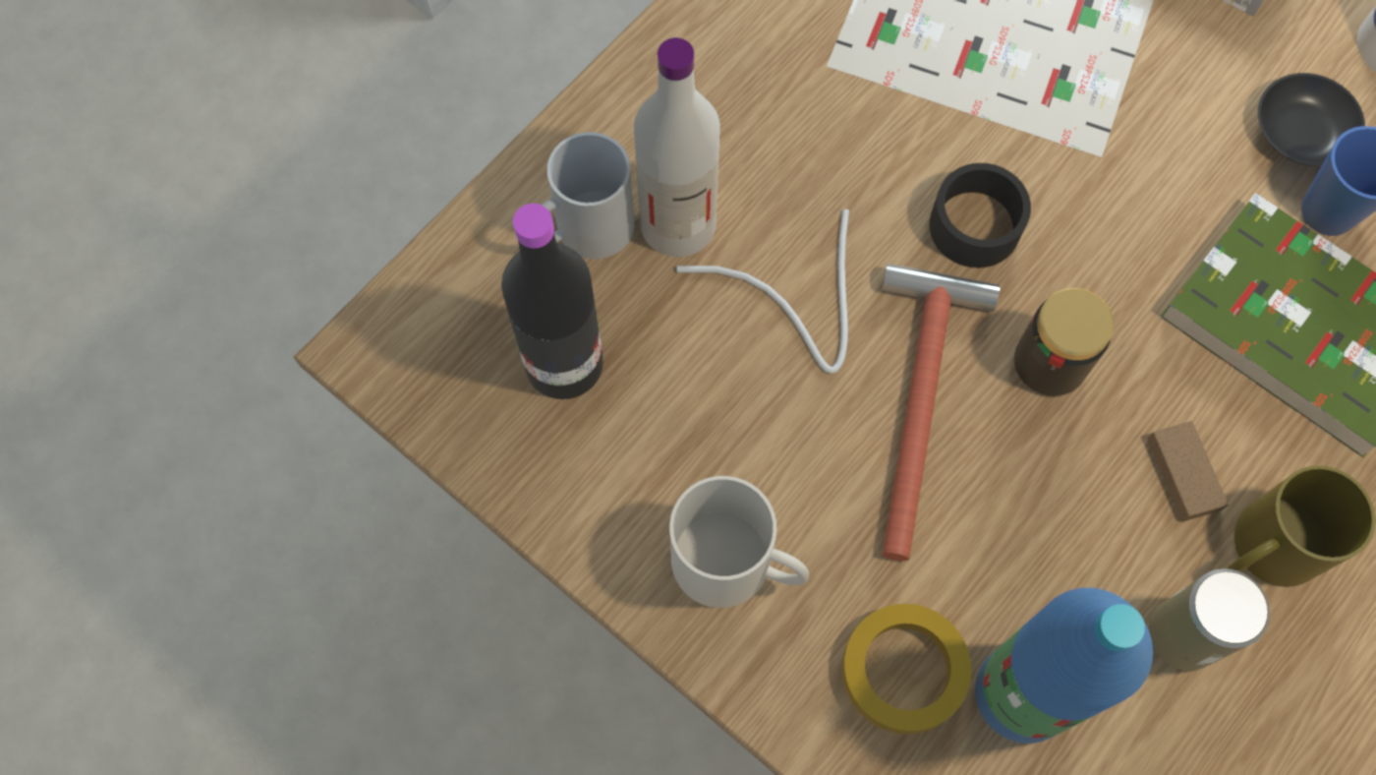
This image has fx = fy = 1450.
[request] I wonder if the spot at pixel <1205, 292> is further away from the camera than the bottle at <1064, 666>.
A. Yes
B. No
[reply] A
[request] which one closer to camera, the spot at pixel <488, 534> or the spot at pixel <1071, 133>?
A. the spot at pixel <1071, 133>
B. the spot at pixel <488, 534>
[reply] A
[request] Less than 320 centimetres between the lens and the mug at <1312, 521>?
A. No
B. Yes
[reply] B
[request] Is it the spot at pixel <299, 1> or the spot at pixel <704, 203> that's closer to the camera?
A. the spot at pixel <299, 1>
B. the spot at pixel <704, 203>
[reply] B
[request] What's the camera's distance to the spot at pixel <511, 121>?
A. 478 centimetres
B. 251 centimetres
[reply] B
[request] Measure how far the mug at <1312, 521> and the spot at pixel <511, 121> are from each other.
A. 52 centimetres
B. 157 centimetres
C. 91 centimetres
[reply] B
